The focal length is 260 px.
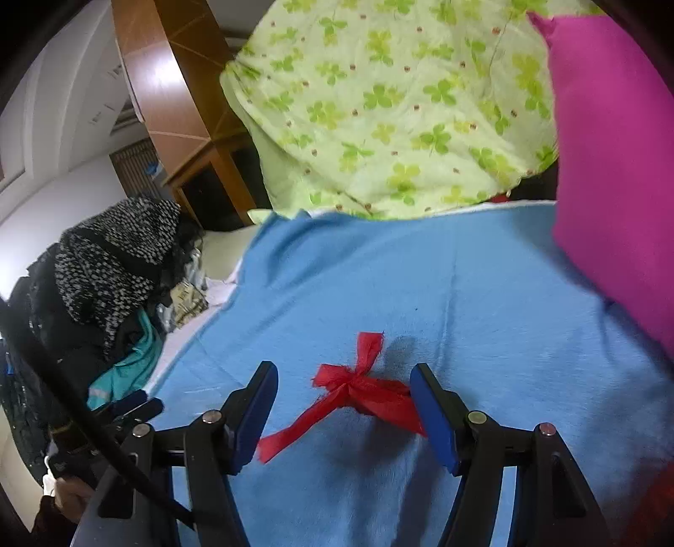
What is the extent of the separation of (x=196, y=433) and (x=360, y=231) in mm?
557

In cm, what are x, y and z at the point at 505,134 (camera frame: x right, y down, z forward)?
(43.6, -43.3, 48.1)

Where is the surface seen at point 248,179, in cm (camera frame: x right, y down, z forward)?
(-37.1, -47.1, 91.4)

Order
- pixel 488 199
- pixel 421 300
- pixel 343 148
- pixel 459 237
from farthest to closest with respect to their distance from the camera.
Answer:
pixel 343 148 → pixel 488 199 → pixel 459 237 → pixel 421 300

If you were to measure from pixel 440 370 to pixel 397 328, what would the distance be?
0.285 feet

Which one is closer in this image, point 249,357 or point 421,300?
point 421,300

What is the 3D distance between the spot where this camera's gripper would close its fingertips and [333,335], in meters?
0.225

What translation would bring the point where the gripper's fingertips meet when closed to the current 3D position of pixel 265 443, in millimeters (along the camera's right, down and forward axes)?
(-57, 70, 32)

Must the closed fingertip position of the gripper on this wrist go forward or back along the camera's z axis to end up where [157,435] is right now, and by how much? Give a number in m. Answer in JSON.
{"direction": "back", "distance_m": 0.065}

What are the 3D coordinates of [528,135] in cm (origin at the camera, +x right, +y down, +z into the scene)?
(45.2, -39.1, 40.9)

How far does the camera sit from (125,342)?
0.470 meters

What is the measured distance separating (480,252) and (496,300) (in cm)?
12.7

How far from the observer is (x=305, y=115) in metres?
0.725

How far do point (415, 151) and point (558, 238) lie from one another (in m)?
0.503

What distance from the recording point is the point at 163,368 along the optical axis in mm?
478

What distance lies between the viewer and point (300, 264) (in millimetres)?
553

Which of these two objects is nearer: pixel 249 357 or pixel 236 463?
pixel 236 463

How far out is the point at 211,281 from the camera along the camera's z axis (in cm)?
73.8

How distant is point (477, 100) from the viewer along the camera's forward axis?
487mm

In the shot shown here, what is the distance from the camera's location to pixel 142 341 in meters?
0.514

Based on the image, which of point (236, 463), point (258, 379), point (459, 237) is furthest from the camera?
point (459, 237)

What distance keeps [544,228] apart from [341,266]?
407mm

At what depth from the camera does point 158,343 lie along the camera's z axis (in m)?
0.566

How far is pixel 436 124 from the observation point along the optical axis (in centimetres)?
59.0

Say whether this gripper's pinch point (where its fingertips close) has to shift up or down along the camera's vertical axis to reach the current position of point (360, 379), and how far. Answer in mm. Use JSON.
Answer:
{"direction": "down", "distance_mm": 39}

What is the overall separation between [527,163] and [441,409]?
2.333 feet

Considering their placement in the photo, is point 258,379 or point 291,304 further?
point 291,304
